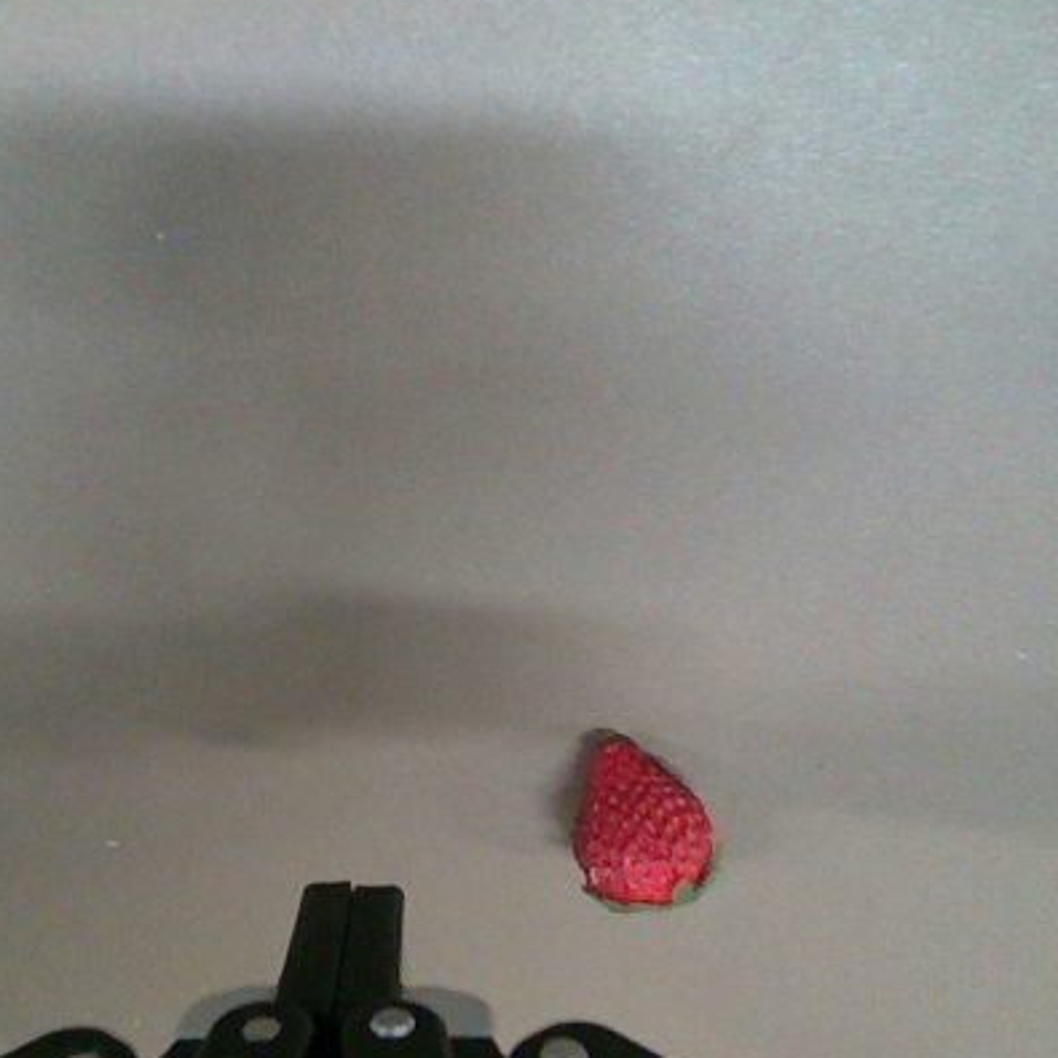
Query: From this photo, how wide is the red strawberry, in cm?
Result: ~2.7 cm
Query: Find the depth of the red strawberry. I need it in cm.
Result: ~21.8 cm
